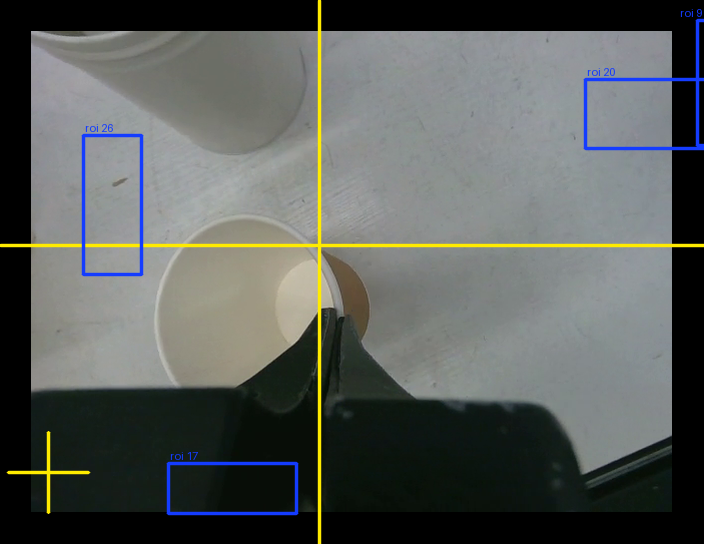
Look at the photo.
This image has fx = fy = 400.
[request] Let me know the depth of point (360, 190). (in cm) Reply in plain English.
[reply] The scene depth at point (360, 190) is 28.0 cm.
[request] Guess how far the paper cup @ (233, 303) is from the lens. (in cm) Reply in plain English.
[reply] The scene depth at the paper cup @ (233, 303) is 20.1 cm.
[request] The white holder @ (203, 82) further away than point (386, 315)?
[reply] no
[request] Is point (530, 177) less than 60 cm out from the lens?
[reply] yes
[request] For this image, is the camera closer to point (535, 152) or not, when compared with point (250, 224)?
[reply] no
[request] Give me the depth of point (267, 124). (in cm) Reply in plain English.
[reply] Relative to the camera, point (267, 124) sits at a depth of 25.5 cm.
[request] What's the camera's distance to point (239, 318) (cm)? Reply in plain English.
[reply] From where the picture was taken, point (239, 318) is about 20.6 cm away.
